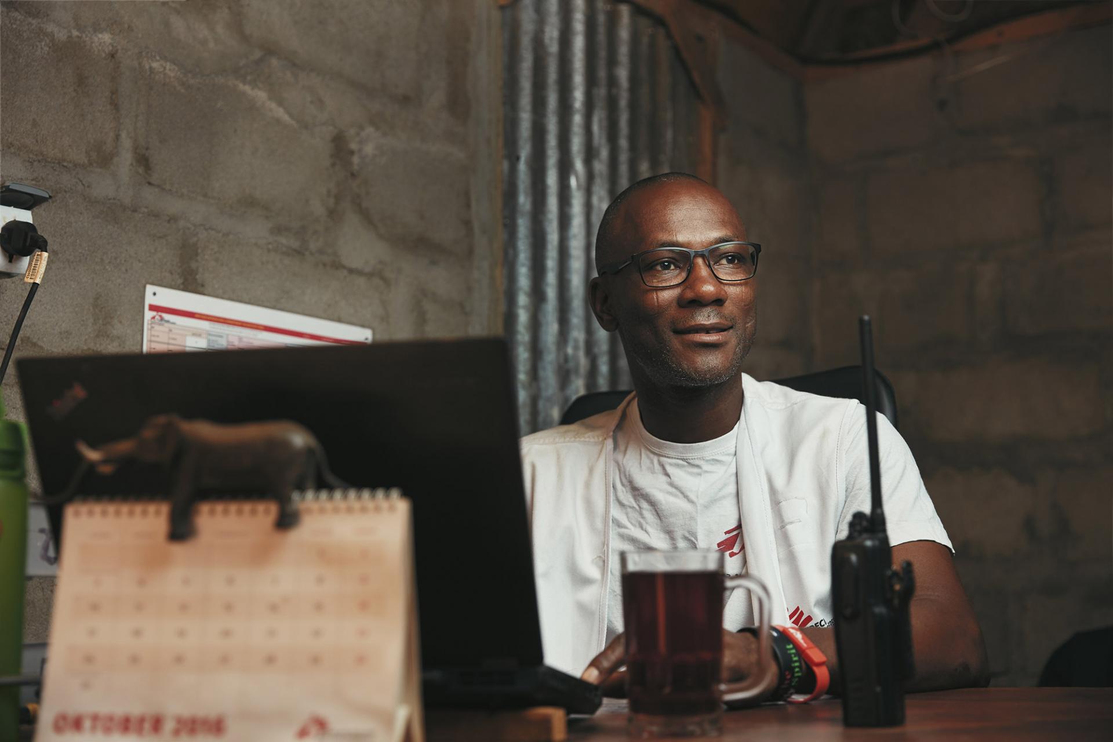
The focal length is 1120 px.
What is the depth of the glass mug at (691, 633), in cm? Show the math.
Opposite edges: (696, 550), (696, 735)
Physical size ≈ 12.2 cm
Size in pixels = 735 − 550 = 185 px
Distance = focal length × physical size ÷ size in pixels = 1120 × 12.2 ÷ 185 = 73.9 cm
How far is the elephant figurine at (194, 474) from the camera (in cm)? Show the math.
Opposite edges: (79, 469), (318, 440)
Physical size ≈ 13.6 cm
Size in pixels = √((318 − 79)² + (469 − 440)²) = 241 px
Distance = focal length × physical size ÷ size in pixels = 1120 × 13.6 ÷ 241 = 63.2 cm
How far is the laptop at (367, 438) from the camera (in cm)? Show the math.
Opposite edges: (20, 362), (597, 709)
Physical size ≈ 41.6 cm
Size in pixels = √((597 − 20)² + (709 − 362)²) = 673 px
Distance = focal length × physical size ÷ size in pixels = 1120 × 41.6 ÷ 673 = 69.2 cm
